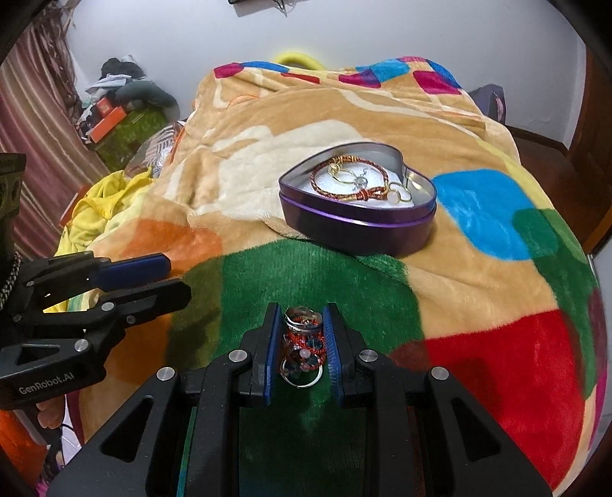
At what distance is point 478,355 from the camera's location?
0.08 m

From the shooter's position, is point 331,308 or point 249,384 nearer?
point 249,384

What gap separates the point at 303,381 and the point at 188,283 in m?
0.10

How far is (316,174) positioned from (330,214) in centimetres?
5.7

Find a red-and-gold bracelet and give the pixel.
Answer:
(346, 180)

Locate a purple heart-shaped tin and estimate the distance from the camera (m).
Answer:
[357, 222], 0.123 m

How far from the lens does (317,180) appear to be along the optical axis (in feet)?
0.55

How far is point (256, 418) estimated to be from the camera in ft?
0.31

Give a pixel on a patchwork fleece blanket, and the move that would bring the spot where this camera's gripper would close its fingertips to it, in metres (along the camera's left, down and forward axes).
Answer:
(478, 275), offset (-0.104, -0.023, -0.021)

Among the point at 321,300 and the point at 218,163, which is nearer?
the point at 321,300

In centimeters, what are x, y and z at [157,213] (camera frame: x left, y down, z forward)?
(13.2, -3.7, 19.4)

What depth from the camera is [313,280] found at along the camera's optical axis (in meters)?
0.14

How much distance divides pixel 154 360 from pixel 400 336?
143 millimetres

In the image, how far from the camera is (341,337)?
0.09m

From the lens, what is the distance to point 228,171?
241 mm

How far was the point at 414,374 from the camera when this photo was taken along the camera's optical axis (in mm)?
68

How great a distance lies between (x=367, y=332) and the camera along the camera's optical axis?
4.45 inches

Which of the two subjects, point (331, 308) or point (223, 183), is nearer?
point (331, 308)

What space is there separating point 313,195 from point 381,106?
22.1cm

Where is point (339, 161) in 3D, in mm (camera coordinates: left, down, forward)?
(-34, -75, 182)
